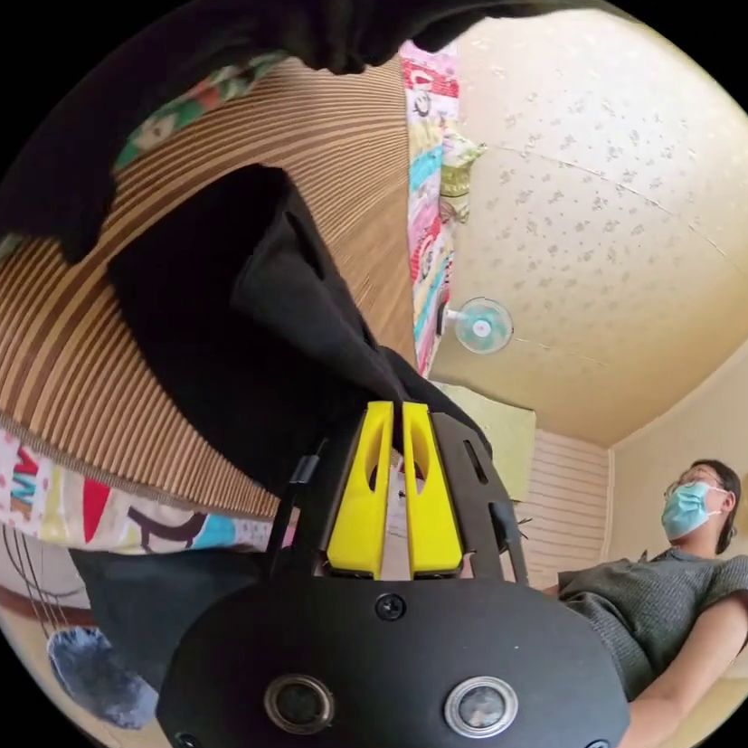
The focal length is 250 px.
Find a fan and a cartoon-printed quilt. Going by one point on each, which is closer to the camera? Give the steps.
Fan: at (484, 326), depth ≈ 144.8 cm
Cartoon-printed quilt: at (435, 250), depth ≈ 102.5 cm
Compare the depths: 102.5 < 144.8
Closer to the camera: cartoon-printed quilt
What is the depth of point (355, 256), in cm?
42.7
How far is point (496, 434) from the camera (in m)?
2.424
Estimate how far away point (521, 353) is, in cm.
192.2
